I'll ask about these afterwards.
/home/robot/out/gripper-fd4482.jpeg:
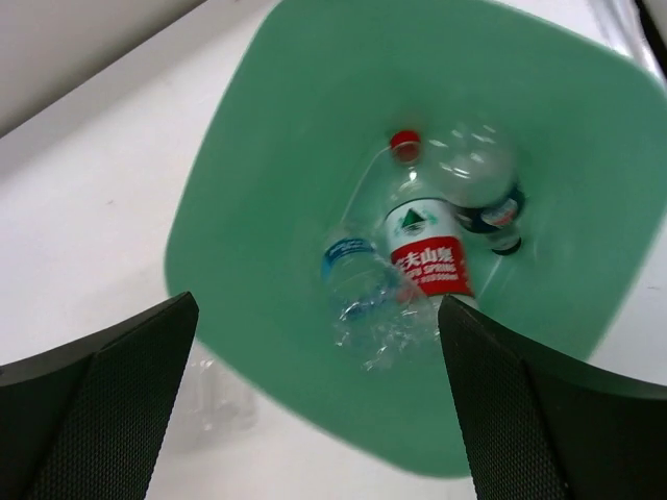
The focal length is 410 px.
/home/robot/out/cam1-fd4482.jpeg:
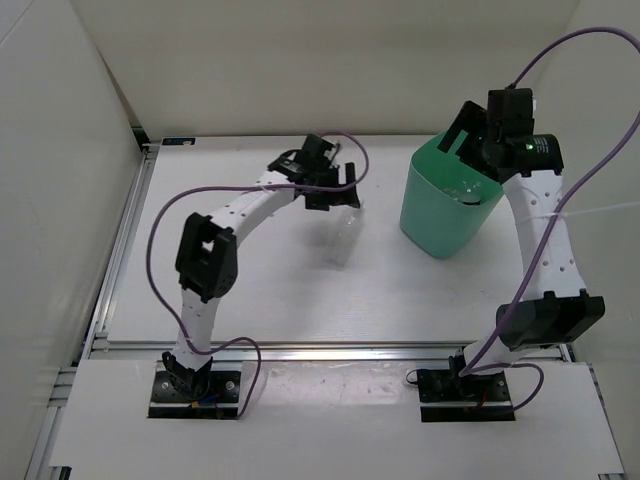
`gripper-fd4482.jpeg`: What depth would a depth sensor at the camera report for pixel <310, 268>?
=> Around 38.0 cm
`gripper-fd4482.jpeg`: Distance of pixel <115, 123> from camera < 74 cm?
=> Yes
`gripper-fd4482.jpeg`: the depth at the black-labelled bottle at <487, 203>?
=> Around 31.0 cm
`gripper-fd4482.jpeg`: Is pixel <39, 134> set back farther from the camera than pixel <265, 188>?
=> Yes
